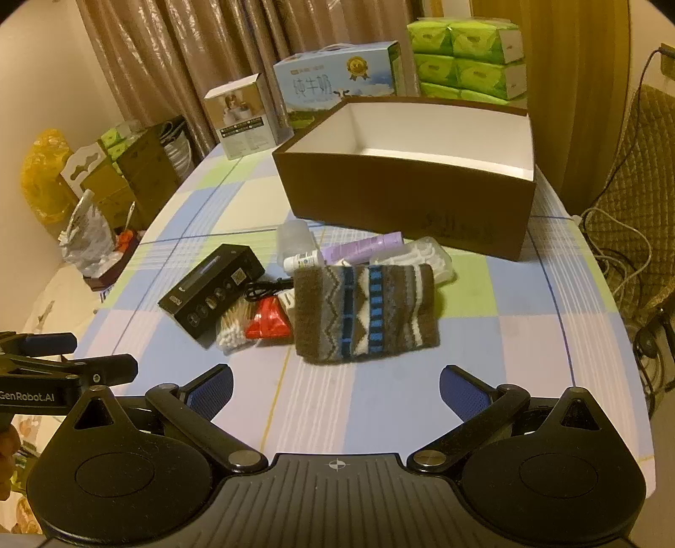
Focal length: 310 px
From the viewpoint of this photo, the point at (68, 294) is 106.5 cm away.
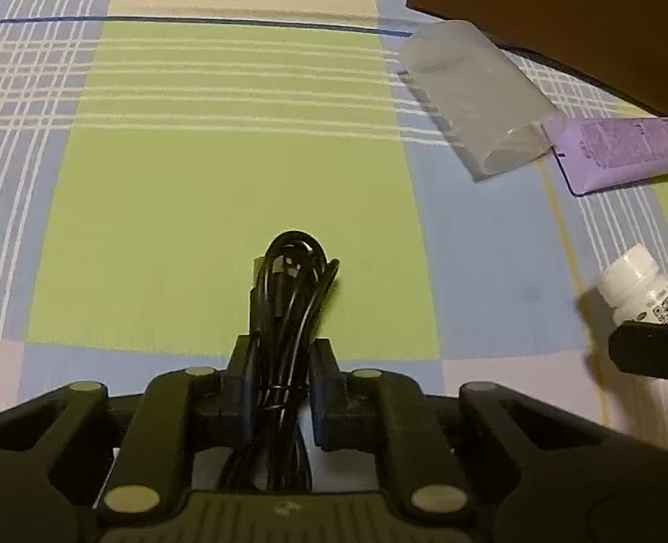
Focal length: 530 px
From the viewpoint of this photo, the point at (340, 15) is 25.6 cm away.
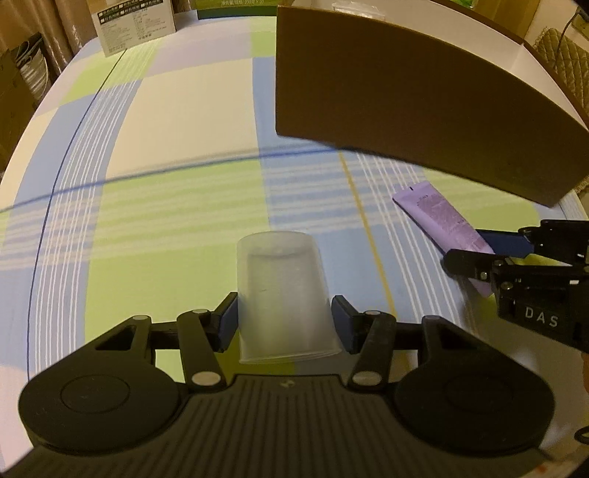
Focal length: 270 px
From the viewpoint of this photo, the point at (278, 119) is 21.4 cm away.
